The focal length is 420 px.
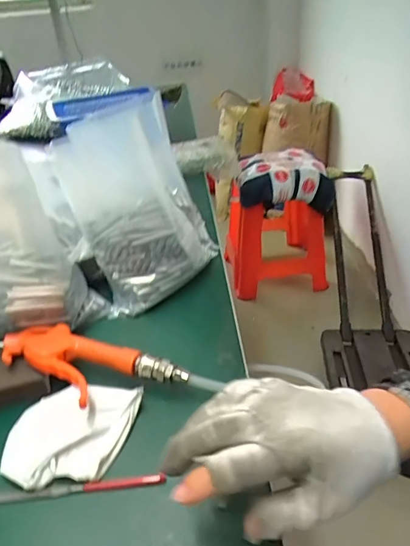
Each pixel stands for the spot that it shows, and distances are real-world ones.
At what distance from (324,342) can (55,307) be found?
3.806 feet

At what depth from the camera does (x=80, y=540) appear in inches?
12.09

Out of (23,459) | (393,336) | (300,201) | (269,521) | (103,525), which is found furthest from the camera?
(300,201)

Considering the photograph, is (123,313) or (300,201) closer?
(123,313)

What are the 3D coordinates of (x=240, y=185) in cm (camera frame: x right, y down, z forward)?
(13.9, -34.4, 165.5)

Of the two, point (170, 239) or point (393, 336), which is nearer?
point (170, 239)

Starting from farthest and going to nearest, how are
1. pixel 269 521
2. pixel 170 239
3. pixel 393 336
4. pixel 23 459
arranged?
pixel 393 336
pixel 170 239
pixel 23 459
pixel 269 521

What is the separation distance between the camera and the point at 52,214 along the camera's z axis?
604 millimetres

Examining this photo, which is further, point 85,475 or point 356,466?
point 85,475

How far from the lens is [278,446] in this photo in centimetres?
24.1

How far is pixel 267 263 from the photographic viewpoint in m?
1.779

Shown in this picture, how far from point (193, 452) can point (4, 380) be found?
24.7 cm

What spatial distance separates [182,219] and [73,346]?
0.734 feet

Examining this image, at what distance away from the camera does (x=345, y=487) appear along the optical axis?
24.5 cm

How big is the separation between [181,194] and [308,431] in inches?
17.59

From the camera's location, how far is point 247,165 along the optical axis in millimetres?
1789

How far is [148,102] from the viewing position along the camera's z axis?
1.832 ft

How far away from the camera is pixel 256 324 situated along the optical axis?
1.714 metres

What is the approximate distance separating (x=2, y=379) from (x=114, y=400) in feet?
0.386

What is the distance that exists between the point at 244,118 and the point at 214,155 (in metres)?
1.545

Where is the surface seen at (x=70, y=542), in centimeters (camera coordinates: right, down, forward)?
(-9.7, 19.5, 30.7)

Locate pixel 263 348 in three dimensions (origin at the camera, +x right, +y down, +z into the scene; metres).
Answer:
(0.235, 0.304, 1.698)

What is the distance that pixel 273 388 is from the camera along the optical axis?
282 millimetres
